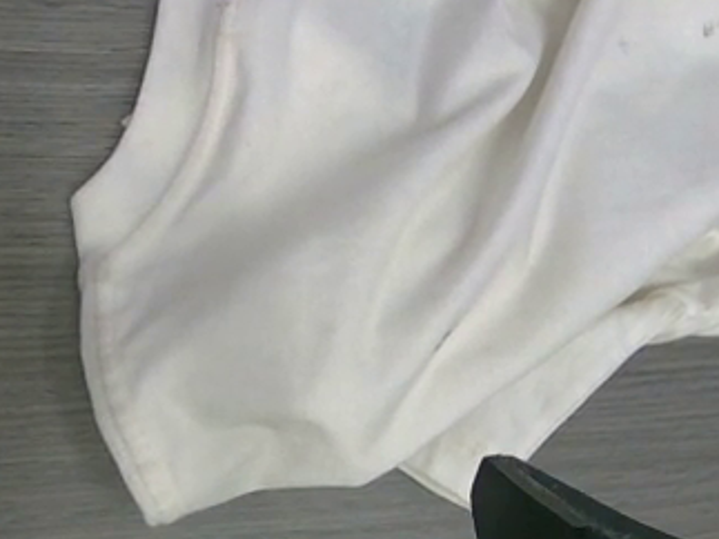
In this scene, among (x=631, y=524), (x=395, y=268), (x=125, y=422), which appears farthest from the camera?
(x=395, y=268)

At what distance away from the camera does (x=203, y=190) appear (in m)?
0.283

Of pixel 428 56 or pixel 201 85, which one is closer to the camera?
pixel 201 85

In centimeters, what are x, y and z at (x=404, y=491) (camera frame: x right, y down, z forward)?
(1.6, 7.8, 30.6)

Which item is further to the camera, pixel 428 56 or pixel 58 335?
pixel 428 56

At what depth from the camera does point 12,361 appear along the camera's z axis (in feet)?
0.858

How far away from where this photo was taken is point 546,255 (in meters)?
0.298

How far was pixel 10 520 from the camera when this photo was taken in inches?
10.24

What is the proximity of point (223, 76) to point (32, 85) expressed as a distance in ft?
0.197

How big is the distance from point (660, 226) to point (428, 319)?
3.52 inches

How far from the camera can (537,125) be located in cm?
31.2

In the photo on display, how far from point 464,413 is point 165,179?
122 millimetres

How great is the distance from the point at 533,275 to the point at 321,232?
0.072 m

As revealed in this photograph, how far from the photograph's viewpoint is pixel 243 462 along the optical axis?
263 mm

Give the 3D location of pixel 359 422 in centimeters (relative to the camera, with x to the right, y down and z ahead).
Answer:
(0.0, 4.6, 26.5)

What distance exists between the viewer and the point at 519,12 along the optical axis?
0.320 meters

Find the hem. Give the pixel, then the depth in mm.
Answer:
[150,464], 250 mm

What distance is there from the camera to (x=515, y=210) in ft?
0.968
